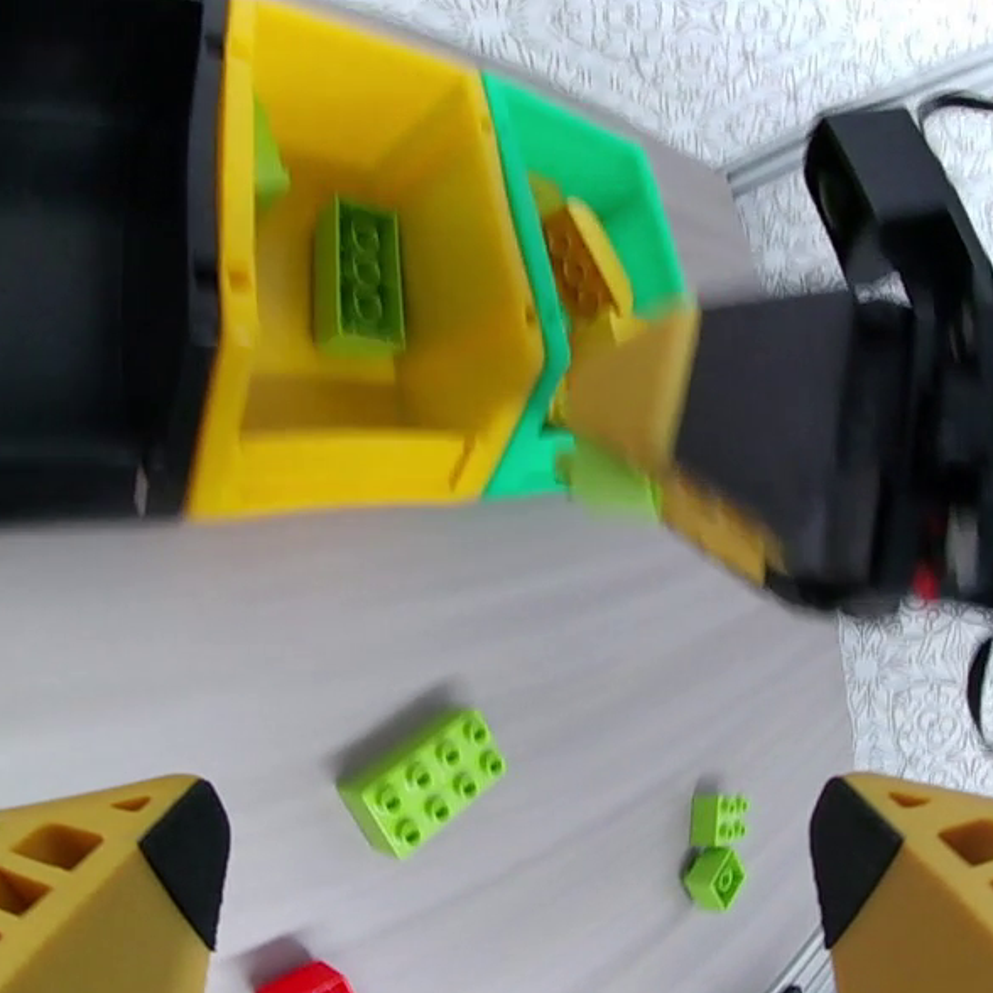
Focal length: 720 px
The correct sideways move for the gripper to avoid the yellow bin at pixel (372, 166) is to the right.
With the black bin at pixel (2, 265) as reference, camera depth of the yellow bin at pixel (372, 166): farther.
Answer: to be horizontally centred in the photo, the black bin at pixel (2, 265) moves right.
